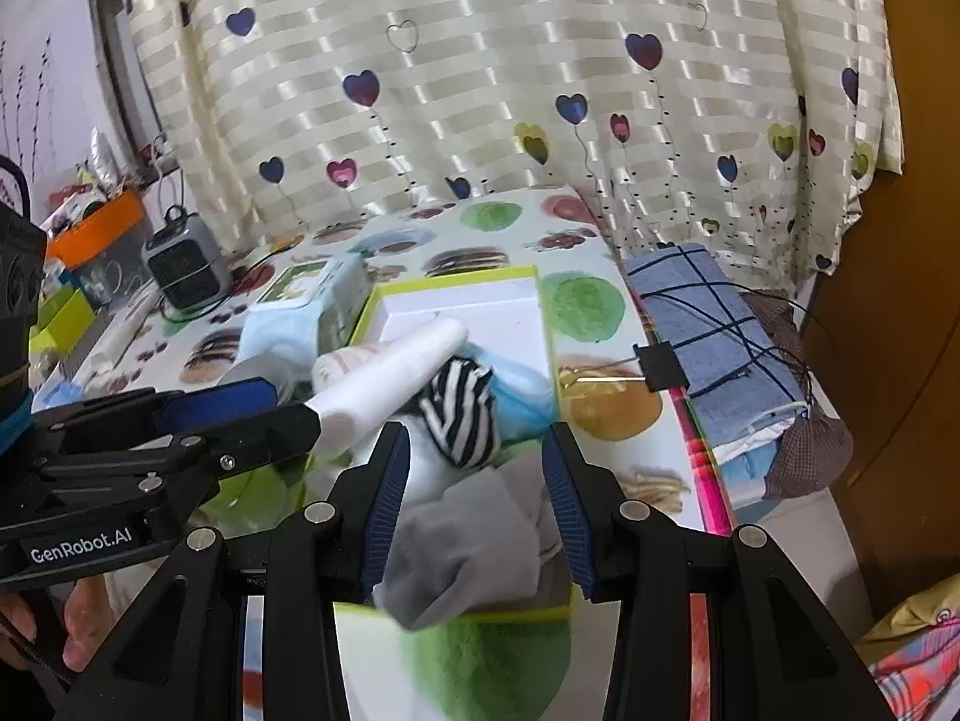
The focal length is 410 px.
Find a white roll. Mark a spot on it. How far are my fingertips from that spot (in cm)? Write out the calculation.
Where the fingertips would meet: at (475, 443), depth: about 12.9 cm
White roll: at (362, 399), depth: about 17.8 cm
Forward = object depth - fingertip depth = 17.8 - 12.9 = 4.9 cm
Right of the fingertips: about -5.1 cm
Down from the fingertips: about -0.6 cm
Total distance = sqrt(forward^2 + right^2 + down^2) = sqrt(4.9^2 + (-5.1)^2 + (-0.6)^2) = 7.1 cm
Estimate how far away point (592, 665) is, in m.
0.138
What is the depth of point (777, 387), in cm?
43.5
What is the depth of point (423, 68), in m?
0.509
